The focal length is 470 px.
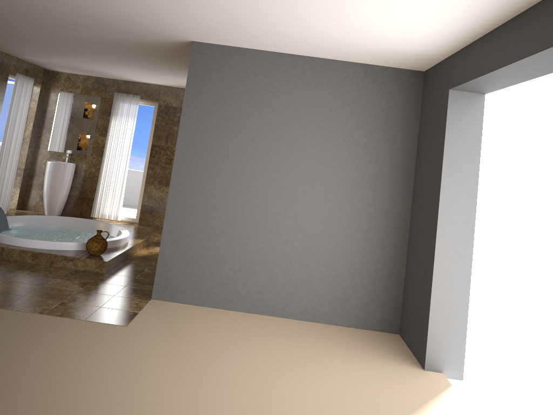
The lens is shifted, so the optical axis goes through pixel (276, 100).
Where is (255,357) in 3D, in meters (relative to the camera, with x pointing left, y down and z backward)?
(0.16, 1.88, -3.40)

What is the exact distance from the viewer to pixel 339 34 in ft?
12.4

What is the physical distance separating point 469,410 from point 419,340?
29.9 inches

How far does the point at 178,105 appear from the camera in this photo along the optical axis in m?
8.46

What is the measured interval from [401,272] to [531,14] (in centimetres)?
274

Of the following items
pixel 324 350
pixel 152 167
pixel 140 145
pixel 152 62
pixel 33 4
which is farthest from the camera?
pixel 140 145

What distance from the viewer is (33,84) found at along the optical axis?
327 inches

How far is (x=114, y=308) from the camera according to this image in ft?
13.1

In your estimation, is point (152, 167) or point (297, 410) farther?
point (152, 167)

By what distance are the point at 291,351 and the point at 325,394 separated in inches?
25.3

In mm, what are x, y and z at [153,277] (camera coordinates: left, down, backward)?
(1345, 1932, -5087)

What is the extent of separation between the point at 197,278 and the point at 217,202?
2.35 ft

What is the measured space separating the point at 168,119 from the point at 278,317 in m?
4.83

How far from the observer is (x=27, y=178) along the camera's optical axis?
27.1ft

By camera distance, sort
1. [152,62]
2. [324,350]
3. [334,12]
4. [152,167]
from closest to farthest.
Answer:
[334,12]
[324,350]
[152,62]
[152,167]

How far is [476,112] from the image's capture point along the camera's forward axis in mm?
3837

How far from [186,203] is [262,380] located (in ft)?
5.98

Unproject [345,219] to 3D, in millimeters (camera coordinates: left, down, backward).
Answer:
(-663, 1136, -4458)

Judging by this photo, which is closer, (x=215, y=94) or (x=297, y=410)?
(x=297, y=410)

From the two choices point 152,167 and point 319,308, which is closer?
point 319,308

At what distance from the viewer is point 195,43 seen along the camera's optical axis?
4682mm

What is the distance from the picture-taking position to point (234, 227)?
4.45 m

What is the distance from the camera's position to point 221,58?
4.66 meters
